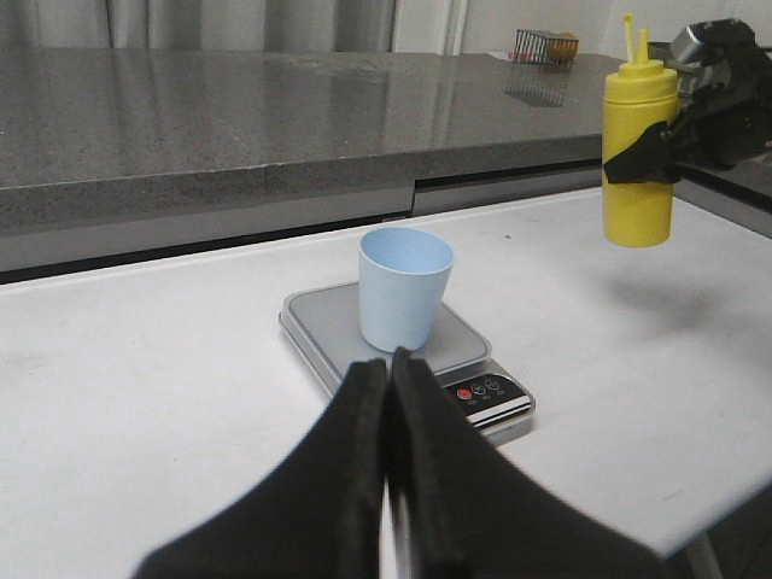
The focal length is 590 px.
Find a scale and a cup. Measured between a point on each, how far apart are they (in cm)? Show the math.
Scale: pixel (320, 319), depth ~ 50.2 cm
Cup: pixel (405, 262), depth ~ 49.1 cm
Offset in the image plane ~ 8.7 cm
Depth offset = 50.2 - 49.1 = 1.1 cm
Distance = sqrt(offset in the image plane**2 + depth offset**2) = sqrt(8.7**2 + 1.1**2) = 8.8 cm
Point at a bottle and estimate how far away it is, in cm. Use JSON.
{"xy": [642, 93], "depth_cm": 50.8}
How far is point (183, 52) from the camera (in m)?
1.10
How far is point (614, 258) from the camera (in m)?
0.76
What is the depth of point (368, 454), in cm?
8.5
